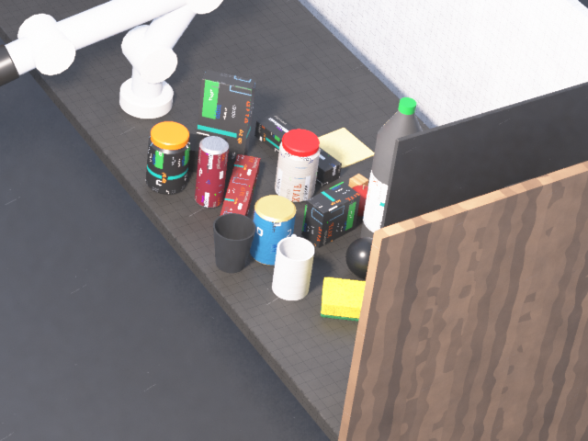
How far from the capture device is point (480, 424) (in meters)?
3.297

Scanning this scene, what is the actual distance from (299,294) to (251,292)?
87mm

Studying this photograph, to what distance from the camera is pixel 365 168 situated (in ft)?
12.140

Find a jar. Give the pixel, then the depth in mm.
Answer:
(298,165), 3535 mm

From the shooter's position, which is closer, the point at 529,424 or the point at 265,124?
the point at 529,424

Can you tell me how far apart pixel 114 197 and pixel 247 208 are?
1.267 metres

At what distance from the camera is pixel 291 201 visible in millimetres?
3597

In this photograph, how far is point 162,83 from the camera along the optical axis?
3743 mm

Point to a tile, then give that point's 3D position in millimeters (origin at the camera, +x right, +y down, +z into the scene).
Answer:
(344, 147), at (100, -143, 3741)

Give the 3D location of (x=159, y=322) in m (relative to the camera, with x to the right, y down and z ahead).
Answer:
(-0.310, 0.234, 4.409)

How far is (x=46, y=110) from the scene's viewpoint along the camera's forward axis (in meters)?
4.981

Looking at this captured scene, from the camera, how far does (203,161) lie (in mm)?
3490

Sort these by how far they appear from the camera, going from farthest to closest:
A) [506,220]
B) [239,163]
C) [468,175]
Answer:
[239,163]
[468,175]
[506,220]

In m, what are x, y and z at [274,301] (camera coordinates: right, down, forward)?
(-0.035, 0.143, 3.377)

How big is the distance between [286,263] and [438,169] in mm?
365

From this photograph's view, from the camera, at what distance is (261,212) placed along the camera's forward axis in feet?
11.121

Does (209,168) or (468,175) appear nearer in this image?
(468,175)

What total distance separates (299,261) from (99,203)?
147.5cm

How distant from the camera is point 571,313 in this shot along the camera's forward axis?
3239 mm
